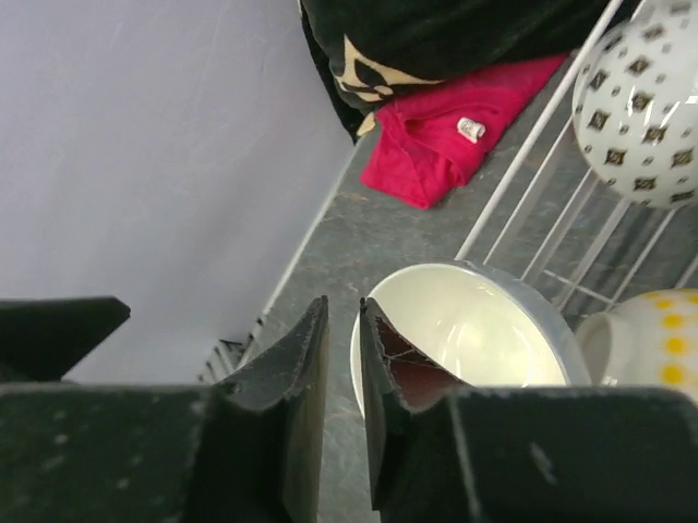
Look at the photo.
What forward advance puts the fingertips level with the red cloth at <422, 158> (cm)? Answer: around 29.8 centimeters
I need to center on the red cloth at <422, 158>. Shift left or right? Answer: right
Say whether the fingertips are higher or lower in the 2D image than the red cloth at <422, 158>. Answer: lower
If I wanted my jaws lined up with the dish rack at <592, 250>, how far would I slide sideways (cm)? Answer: 19.4 centimeters to the right
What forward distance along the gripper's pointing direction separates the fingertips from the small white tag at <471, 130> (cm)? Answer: around 28.5 centimeters
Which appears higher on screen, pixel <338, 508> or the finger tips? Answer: the finger tips
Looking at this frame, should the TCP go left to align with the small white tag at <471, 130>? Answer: no
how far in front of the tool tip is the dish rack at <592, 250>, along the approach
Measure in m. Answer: around 0.136 meters
